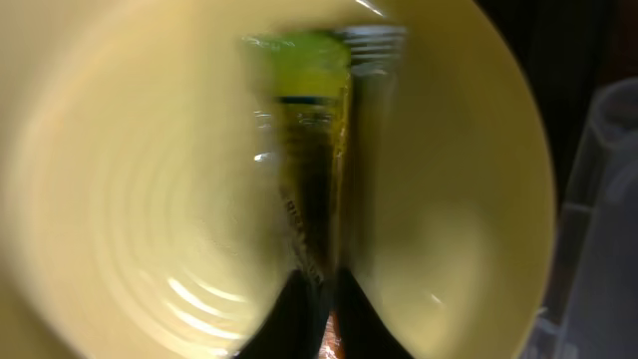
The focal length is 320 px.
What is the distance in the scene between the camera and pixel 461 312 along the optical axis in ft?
0.37

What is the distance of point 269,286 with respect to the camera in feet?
0.38

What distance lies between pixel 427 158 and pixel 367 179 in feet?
0.07

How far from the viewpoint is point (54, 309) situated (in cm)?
11.3

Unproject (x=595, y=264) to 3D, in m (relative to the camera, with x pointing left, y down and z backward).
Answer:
(-0.105, 0.033, -0.121)

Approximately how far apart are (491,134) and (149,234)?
0.12m

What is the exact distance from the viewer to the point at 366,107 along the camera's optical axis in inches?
4.35

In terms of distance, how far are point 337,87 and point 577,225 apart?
10.4 cm

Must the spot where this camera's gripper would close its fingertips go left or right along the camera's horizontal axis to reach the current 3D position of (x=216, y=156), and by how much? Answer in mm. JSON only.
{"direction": "left", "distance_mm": 35}

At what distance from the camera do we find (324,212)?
0.11 m

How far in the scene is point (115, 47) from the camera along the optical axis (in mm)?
105

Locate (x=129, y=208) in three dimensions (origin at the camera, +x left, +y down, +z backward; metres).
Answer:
(0.066, 0.011, -0.114)

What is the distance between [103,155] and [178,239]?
0.04m

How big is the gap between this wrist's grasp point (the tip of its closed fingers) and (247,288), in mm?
33

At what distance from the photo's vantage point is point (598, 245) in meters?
0.12

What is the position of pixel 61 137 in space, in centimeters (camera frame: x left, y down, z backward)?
(8.7, -1.4, -10.9)

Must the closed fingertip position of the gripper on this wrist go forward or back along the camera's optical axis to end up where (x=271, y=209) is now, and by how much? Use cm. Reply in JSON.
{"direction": "forward", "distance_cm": 1.8}

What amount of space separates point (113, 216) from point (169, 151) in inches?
1.23

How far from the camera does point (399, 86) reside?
0.11 metres

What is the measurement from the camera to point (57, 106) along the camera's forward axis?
10.7 centimetres

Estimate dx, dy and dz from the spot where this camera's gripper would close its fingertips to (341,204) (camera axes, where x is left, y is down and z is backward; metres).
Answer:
(-0.009, -0.026, -0.017)
